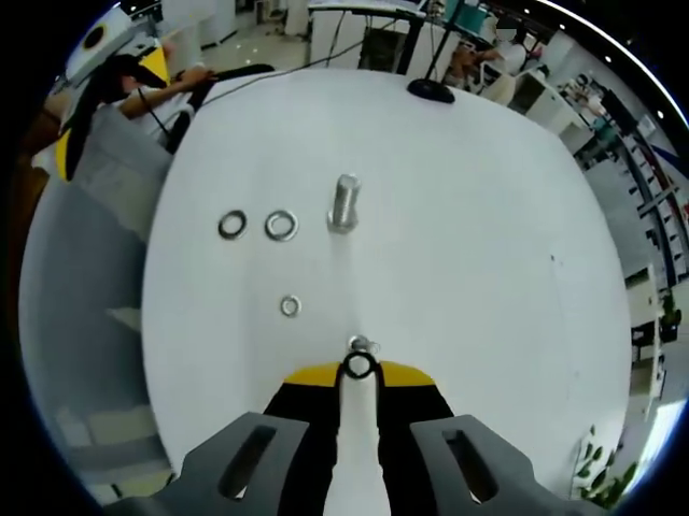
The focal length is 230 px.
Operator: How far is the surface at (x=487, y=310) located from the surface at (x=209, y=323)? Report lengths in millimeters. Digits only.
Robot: 293
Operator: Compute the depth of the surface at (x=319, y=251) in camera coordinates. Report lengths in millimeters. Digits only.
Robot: 221
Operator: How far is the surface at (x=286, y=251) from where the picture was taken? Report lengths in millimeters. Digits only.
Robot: 217
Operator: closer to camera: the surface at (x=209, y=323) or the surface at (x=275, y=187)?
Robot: surface at (x=209, y=323)
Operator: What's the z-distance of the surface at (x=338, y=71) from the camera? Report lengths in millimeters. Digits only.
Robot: 362
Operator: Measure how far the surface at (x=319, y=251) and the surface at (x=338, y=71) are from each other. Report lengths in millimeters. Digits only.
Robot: 423
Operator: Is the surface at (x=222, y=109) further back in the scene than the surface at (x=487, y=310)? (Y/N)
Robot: Y
